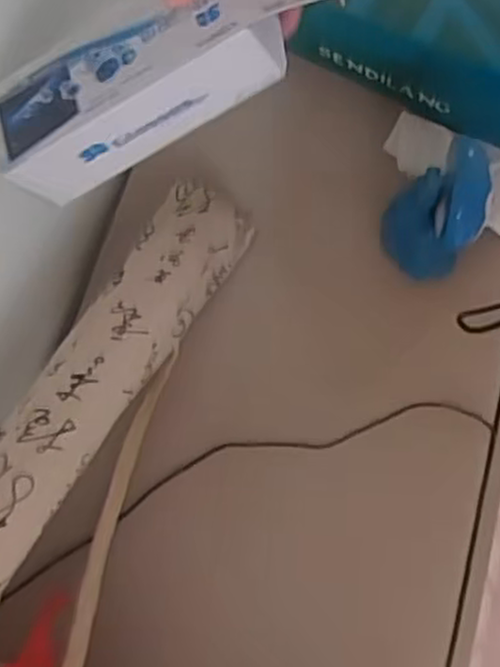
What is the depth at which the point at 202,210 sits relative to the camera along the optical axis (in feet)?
2.325

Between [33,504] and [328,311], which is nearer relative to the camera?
[33,504]

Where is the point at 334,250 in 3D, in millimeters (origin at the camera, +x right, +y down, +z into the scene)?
(83, -83, 726)

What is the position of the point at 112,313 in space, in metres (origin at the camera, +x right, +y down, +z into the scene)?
(-0.113, -0.020, 0.636)

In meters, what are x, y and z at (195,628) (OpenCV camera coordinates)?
(-0.043, 0.245, 0.687)

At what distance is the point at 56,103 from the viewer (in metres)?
0.467

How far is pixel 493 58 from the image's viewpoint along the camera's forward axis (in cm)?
61.0

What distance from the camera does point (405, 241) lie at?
2.147ft

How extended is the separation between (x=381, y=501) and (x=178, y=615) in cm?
19.8

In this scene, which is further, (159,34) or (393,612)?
(393,612)

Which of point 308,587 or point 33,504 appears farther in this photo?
point 308,587

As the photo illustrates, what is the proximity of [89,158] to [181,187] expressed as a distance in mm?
240

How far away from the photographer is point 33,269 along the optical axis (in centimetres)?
76.9

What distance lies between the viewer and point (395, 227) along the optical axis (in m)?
0.660

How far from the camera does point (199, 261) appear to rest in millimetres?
674

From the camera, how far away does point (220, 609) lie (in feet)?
2.260

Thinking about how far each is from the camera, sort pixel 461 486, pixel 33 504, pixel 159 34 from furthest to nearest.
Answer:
pixel 461 486
pixel 33 504
pixel 159 34

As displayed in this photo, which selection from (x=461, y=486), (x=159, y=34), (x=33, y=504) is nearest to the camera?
(x=159, y=34)

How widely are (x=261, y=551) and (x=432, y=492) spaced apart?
15.9 cm

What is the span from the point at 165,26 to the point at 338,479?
0.426 m

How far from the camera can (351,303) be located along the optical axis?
719 millimetres

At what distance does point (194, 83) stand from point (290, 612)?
1.516 ft

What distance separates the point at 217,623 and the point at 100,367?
249 mm
